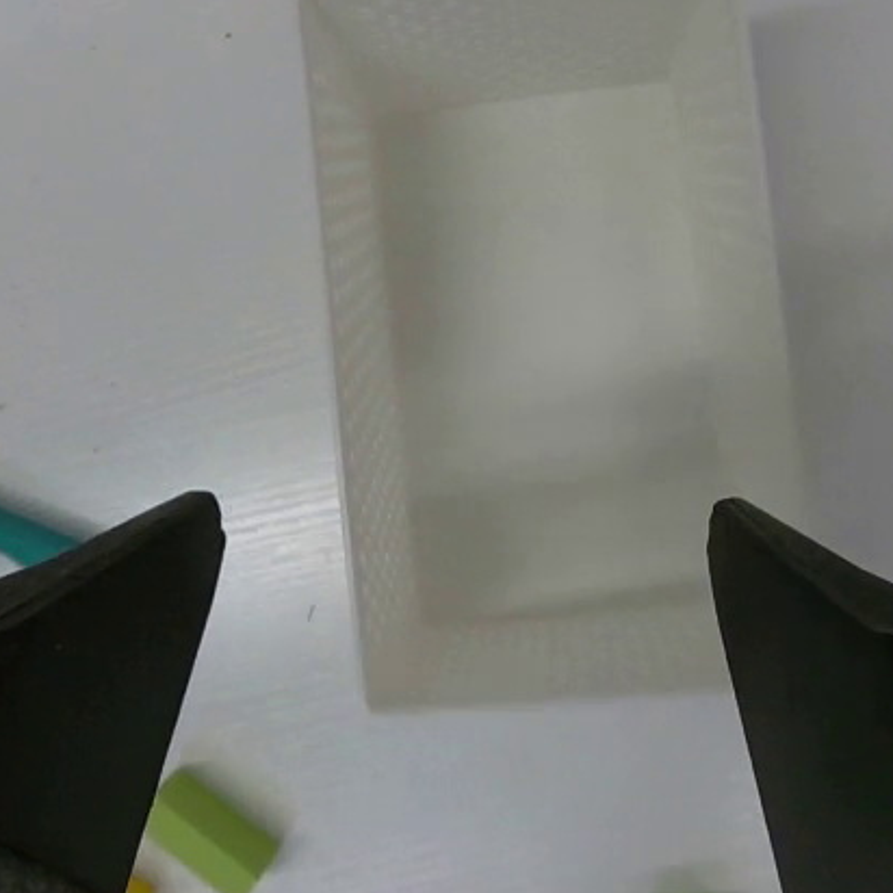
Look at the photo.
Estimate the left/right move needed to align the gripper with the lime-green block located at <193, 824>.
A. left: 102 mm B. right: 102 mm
A
